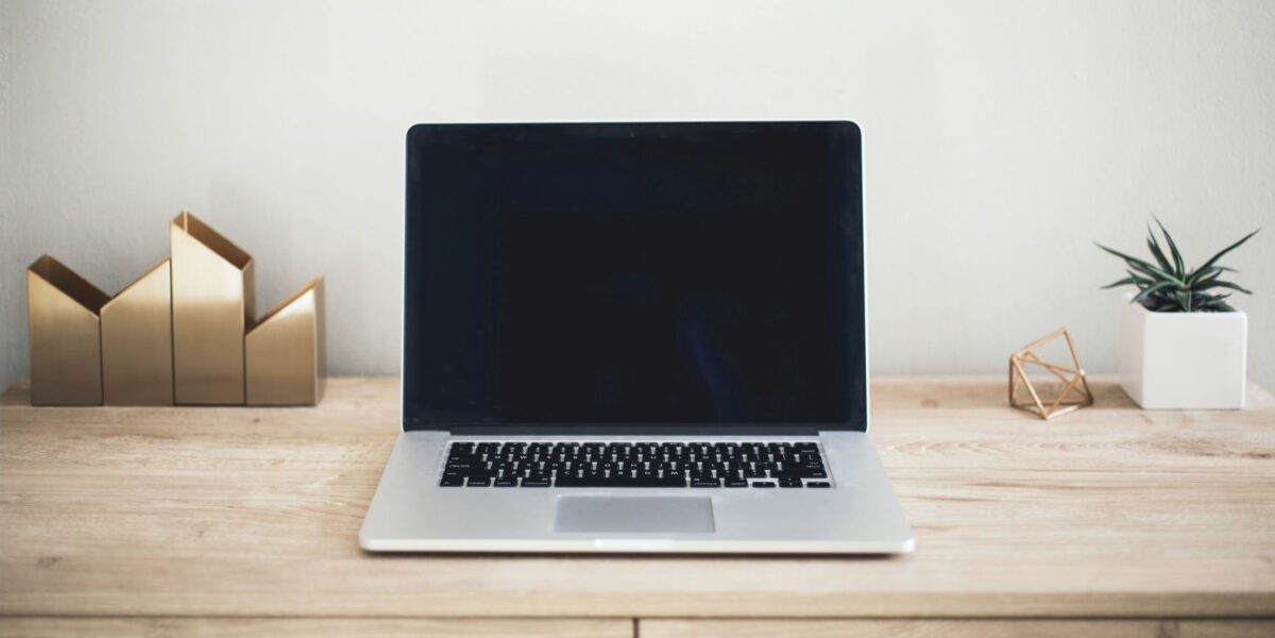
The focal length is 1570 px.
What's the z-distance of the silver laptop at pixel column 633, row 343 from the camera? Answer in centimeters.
From where the picture was taken, the silver laptop at pixel column 633, row 343 is about 121.5 centimeters away.

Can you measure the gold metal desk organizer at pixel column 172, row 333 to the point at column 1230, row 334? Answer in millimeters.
The actual distance between the gold metal desk organizer at pixel column 172, row 333 and the point at column 1230, row 334 is close to 852 millimeters.

